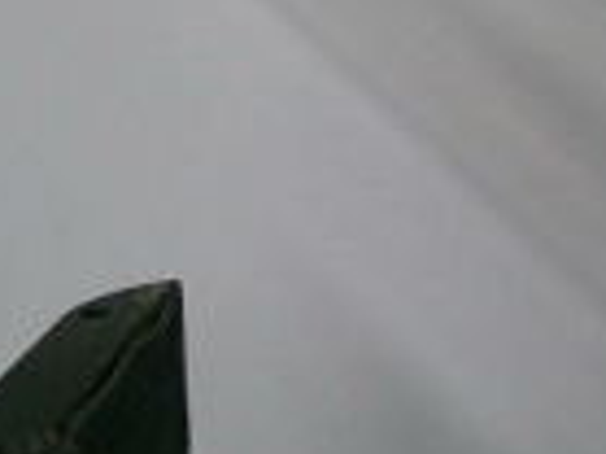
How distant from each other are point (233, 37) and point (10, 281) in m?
0.067

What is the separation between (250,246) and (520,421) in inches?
2.34

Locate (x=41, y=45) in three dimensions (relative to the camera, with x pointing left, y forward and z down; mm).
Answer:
(57, 218, -40)

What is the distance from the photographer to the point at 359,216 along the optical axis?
0.173 meters

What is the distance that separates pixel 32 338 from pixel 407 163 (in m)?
0.076

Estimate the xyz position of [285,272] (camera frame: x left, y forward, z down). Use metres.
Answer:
(0.003, 0.171, 0.008)

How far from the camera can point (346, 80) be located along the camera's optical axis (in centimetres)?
18.9

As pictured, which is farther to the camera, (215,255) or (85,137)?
(85,137)

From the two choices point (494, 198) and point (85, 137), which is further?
point (85, 137)

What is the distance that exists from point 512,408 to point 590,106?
0.195 feet

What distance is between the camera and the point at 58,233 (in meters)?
0.190

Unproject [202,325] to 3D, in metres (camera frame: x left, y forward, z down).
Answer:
(0.017, 0.171, 0.018)

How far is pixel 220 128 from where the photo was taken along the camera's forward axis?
192 millimetres

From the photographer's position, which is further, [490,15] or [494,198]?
[490,15]

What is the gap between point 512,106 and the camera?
17.5cm

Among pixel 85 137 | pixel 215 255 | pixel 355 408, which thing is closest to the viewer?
pixel 355 408

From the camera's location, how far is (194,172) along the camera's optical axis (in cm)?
18.8

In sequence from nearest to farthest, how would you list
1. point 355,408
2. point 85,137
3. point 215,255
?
point 355,408
point 215,255
point 85,137

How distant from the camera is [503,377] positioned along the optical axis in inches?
5.91

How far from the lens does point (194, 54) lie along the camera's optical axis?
204 millimetres

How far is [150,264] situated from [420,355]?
55 millimetres

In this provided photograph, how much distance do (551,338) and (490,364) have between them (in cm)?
1.1

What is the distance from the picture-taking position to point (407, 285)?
0.163 metres
